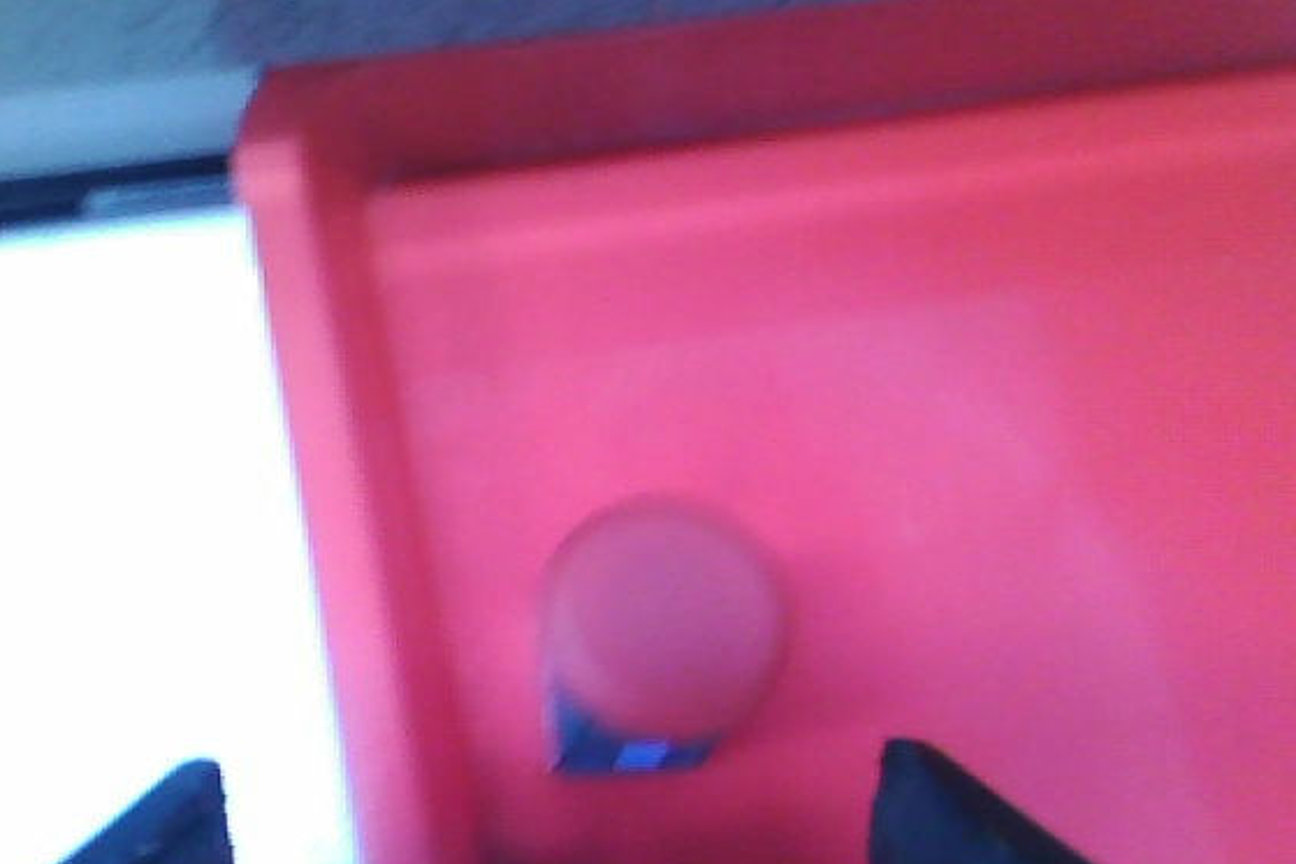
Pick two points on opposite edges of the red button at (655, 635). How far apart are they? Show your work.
Actual size ≈ 3.7 cm
Edge pixels: (538, 641), (786, 630)
Size in the image = √((786 - 538)² + (641 - 630)²) = 248 px
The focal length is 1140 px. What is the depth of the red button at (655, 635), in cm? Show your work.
Distance = focal length × actual size / size in the image = 1140 × 3.7 / 248 = 17.0 cm
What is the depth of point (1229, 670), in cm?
25.2
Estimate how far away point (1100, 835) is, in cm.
23.9
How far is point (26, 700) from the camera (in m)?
0.235
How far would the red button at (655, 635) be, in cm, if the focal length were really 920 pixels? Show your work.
Distance = focal length × actual size / size in the image = 920 × 3.7 / 248 = 13.7 cm
